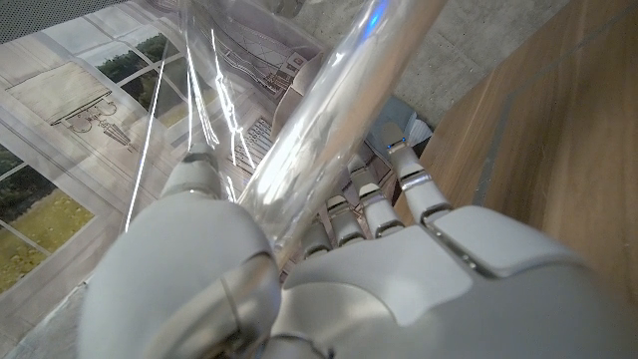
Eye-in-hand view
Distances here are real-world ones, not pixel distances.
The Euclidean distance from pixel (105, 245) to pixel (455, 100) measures 34.9in.
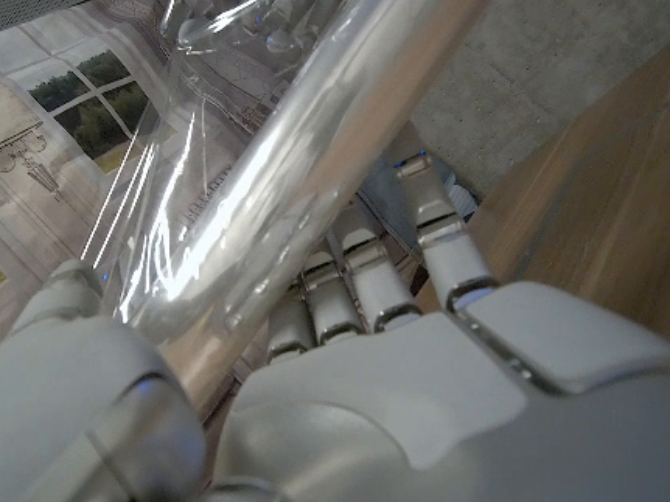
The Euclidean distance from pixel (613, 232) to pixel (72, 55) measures 31.3in.
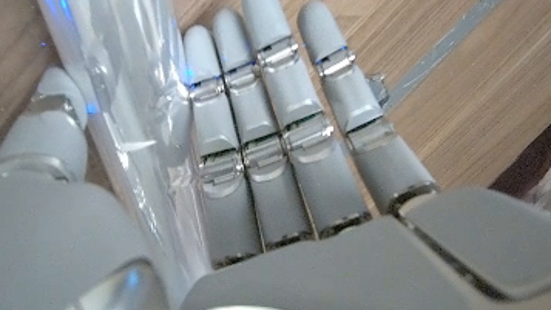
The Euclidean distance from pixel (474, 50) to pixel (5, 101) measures 13.1in.
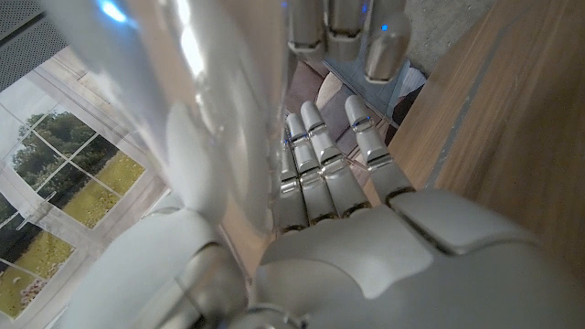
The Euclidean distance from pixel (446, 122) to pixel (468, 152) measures 4.7in.
